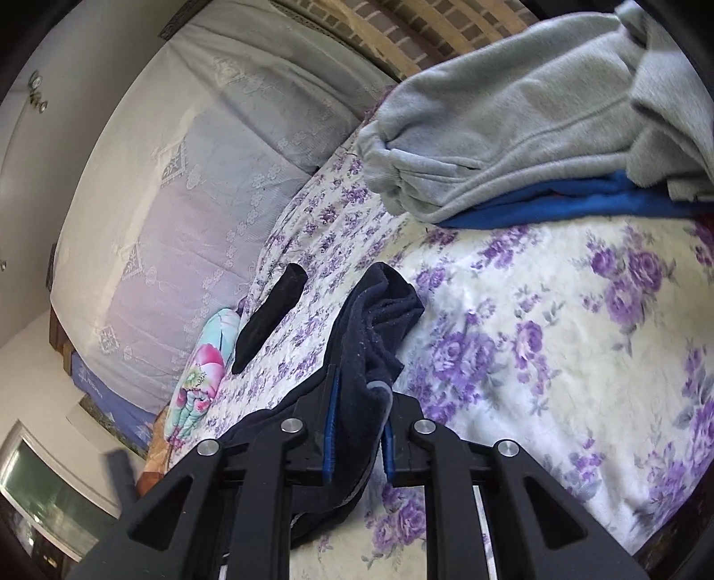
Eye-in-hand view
- Quick one: depth of point (237,289)?
[A] 153 mm
[B] 285 mm
[C] 988 mm
[D] 530 mm
- [C]
- What's the z-distance of point (554,408) from the camera?
[A] 44 mm
[B] 163 mm
[C] 85 mm
- [C]
- In this picture, how far from the camera is point (512,138)?
[A] 294 mm
[B] 159 mm
- [B]
- Depth estimate for point (146,152), please.
[A] 499 mm
[B] 705 mm
- [B]
- Range to point (463,288)?
[A] 177 mm
[B] 326 mm
[C] 97 mm
- [A]
- Looking from the camera, how much further away is point (194,211) than point (501,301)?
[A] 84 mm
[B] 342 mm
[C] 170 mm
[D] 690 mm
- [D]
